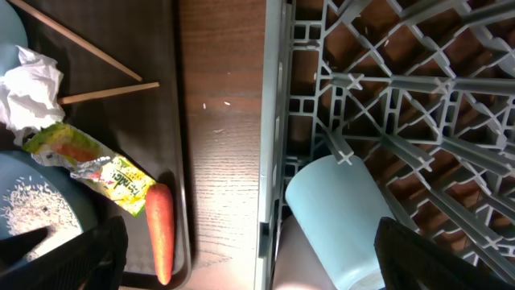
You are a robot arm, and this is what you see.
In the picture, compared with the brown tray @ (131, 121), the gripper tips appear lower.
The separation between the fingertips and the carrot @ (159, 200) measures 22.4 centimeters.
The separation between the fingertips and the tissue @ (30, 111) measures 32.1 centimeters.
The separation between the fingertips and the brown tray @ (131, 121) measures 25.5 centimeters.
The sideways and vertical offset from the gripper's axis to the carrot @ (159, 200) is 10.7 centimeters to the left and 10.7 centimeters down.
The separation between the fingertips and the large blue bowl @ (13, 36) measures 34.0 centimeters.
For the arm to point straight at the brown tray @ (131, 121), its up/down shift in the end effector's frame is 2.9 centimeters down.
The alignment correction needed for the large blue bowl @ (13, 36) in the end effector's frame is 25.4 centimeters to the left and 6.0 centimeters up.
